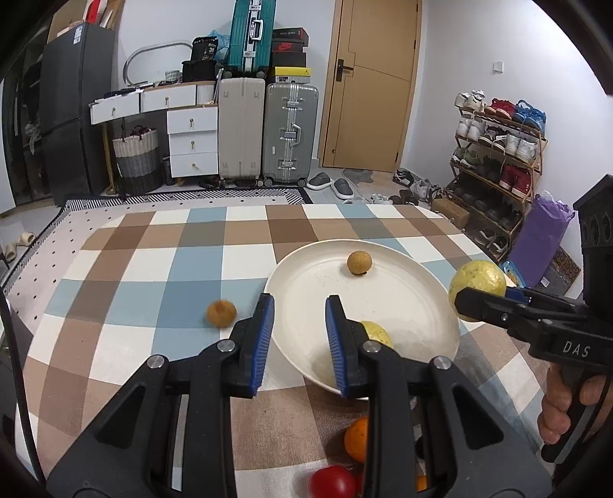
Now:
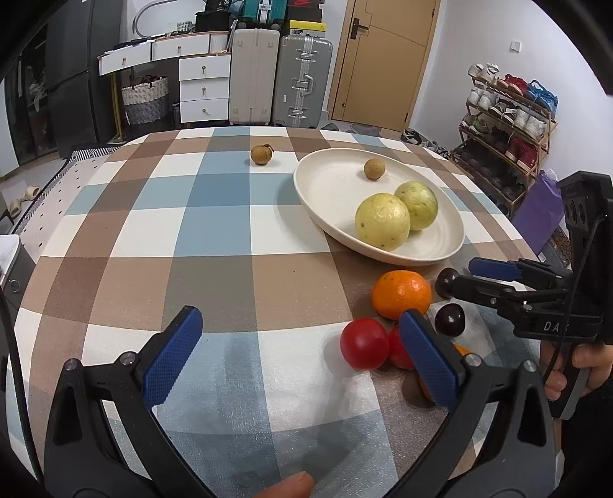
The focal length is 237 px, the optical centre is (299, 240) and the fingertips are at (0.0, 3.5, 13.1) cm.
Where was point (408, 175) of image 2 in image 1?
[399, 262]
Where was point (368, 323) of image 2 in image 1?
[338, 473]
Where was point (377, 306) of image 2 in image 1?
[348, 450]
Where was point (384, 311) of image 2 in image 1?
[355, 455]
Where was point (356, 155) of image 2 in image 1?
[339, 246]
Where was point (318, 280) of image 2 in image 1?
[292, 421]
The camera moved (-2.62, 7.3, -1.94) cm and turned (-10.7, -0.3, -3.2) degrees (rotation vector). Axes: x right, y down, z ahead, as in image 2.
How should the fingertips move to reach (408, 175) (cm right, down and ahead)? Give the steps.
Match in image 1: (399, 262)
Lens distortion: too large to triangulate
Estimated depth ≈ 29.5 cm
Right of the camera ≈ 15.1 cm
Down from the camera ≈ -9.0 cm
From the fingertips = (right, down, depth) - fingertips = (15.1, -9.0, 29.5) - (0.0, 3.5, 13.1) = (15.1, -12.5, 16.4) cm
Would the fingertips close on that exact spot? no
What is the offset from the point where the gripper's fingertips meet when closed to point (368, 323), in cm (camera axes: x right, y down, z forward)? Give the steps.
Match in image 1: (338, 473)
Lens distortion: too large to triangulate
Estimated depth ≈ 12.7 cm
Right of the camera ≈ 4.0 cm
Down from the camera ≈ 4.8 cm
From the fingertips = (right, down, depth) - fingertips = (4.0, 4.8, 12.7) - (0.0, 3.5, 13.1) = (4.0, 1.3, -0.4) cm
Would the fingertips close on that exact spot? maybe
